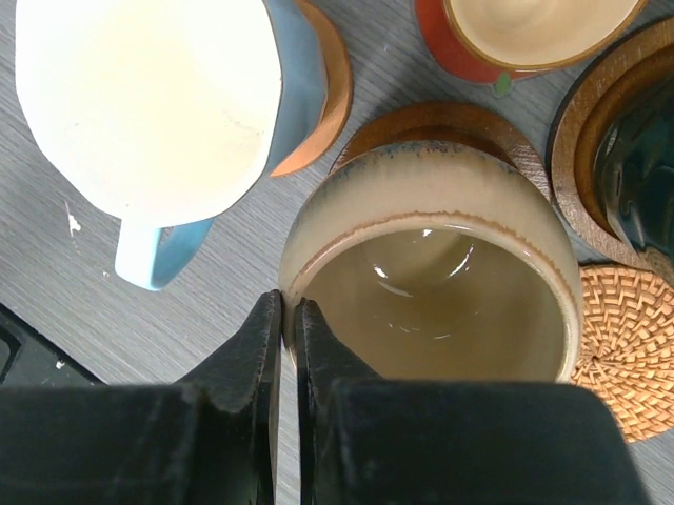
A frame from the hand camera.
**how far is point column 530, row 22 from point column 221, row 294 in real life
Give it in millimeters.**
209

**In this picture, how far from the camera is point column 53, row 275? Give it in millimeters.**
298

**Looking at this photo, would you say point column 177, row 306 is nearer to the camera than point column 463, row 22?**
No.

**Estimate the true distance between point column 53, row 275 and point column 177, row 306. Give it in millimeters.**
95

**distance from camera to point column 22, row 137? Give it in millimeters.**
266

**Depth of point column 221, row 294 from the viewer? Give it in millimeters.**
278

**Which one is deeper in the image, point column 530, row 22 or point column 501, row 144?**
point column 501, row 144

